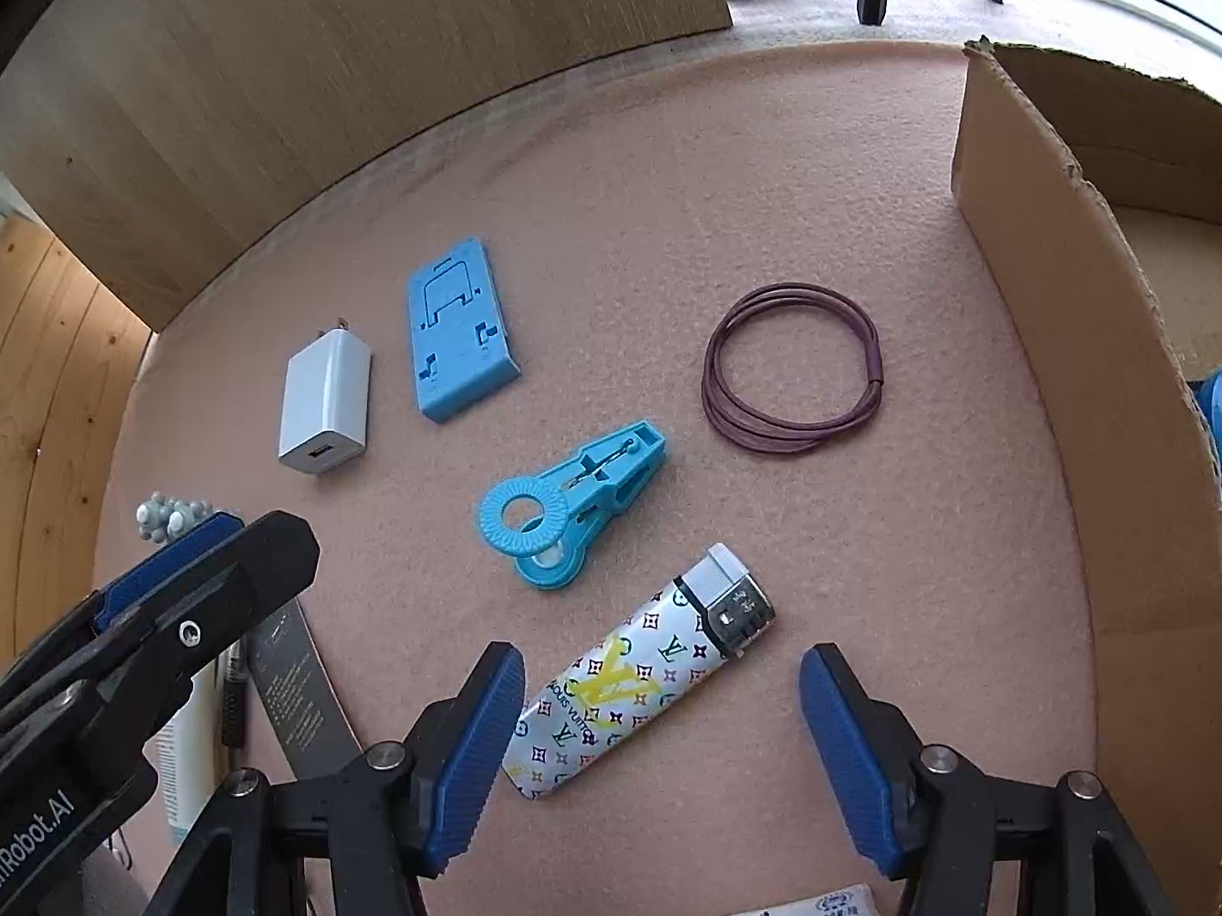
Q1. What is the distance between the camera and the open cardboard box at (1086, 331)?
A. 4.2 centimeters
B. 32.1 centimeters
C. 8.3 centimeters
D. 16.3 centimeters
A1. C

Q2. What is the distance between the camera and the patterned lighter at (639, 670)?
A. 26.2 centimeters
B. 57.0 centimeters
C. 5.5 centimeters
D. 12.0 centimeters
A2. D

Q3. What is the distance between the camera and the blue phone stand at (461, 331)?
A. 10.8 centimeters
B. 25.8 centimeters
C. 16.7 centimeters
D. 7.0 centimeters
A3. C

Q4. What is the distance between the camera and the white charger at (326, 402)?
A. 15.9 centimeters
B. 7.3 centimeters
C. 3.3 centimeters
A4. A

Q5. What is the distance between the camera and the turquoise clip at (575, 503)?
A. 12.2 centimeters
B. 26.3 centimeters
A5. A

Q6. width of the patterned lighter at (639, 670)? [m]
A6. 0.022 meters

